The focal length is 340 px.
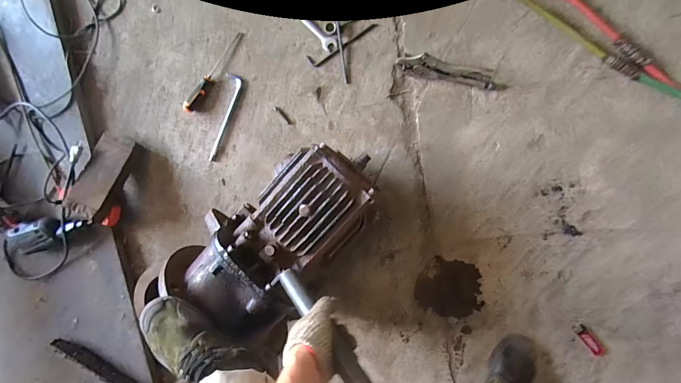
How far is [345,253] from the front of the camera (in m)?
0.848

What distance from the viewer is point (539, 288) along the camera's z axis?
781 mm

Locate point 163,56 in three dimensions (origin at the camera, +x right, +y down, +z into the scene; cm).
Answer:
(-46.2, -35.4, 88.2)

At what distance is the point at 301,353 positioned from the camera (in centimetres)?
42.5

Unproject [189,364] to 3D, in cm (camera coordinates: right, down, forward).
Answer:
(-22.5, 25.8, 50.3)

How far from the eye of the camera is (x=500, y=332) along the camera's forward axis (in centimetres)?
80.8

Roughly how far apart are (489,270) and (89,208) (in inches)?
38.80

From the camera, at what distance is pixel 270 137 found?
855mm

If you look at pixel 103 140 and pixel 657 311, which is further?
pixel 103 140

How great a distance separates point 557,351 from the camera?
0.785 meters

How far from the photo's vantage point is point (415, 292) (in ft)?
2.666

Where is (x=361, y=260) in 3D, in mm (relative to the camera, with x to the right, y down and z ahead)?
(53, 172, 844)

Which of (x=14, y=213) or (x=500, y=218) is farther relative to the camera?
(x=14, y=213)

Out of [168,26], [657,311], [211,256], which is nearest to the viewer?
[211,256]

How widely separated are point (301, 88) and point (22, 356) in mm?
1165

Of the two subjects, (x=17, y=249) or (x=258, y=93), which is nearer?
(x=258, y=93)

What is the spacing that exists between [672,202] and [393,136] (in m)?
0.617

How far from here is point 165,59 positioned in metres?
0.884

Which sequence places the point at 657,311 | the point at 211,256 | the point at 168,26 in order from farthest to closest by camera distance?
1. the point at 168,26
2. the point at 657,311
3. the point at 211,256

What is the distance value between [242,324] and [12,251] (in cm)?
81.1

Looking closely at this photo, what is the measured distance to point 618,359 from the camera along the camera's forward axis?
0.759m

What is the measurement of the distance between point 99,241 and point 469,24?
110.3 cm

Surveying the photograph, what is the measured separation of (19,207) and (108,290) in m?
0.340
